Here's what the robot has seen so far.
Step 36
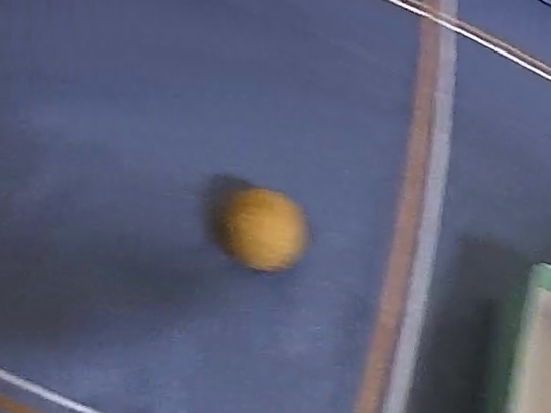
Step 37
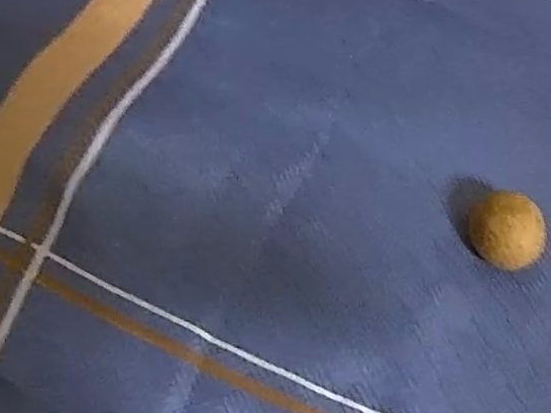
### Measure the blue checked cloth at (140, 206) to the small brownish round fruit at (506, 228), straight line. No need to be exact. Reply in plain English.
It's about 12 centimeters.

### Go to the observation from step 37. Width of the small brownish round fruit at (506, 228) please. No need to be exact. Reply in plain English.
I'd put it at 3 centimeters.

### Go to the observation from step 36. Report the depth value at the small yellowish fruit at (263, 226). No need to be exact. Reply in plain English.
About 19 centimeters from the camera.

